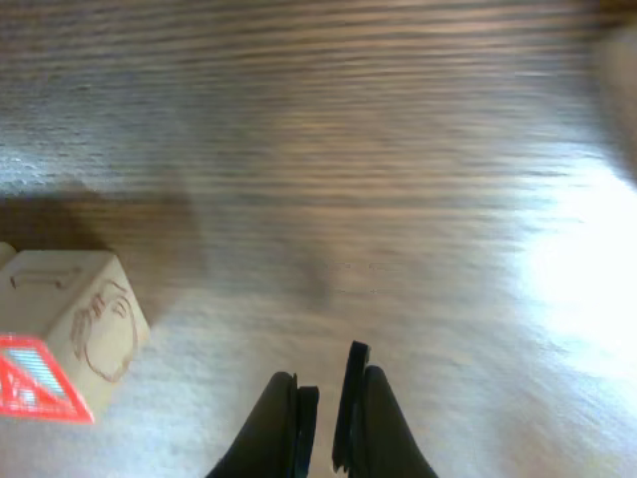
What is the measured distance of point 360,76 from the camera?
0.077 meters

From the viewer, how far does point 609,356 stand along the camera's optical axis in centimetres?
10.8

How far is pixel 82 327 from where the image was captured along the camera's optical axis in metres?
0.097

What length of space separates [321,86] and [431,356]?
76 millimetres

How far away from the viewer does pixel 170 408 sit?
5.87 inches

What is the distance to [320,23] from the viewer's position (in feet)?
0.240

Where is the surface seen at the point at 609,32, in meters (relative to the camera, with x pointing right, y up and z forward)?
(0.045, 0.032, 0.069)

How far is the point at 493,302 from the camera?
103 millimetres

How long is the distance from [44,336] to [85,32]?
6.1cm

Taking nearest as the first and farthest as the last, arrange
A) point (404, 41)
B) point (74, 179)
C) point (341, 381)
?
point (404, 41), point (74, 179), point (341, 381)

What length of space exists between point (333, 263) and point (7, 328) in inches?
2.85

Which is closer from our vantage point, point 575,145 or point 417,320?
point 575,145

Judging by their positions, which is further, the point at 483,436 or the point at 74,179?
the point at 483,436

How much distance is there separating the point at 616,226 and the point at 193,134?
3.44 inches

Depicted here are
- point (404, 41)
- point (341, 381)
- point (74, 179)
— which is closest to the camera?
point (404, 41)

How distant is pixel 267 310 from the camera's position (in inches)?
4.49

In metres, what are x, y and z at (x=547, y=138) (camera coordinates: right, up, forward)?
(0.041, 0.018, 0.080)

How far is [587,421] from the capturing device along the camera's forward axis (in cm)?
12.3

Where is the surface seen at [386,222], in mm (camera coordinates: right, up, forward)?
(15, 4, 94)

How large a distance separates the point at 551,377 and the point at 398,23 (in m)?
0.096

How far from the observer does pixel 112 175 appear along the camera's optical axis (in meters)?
0.096

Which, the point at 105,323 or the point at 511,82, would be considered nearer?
the point at 511,82

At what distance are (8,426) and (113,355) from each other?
0.383 ft
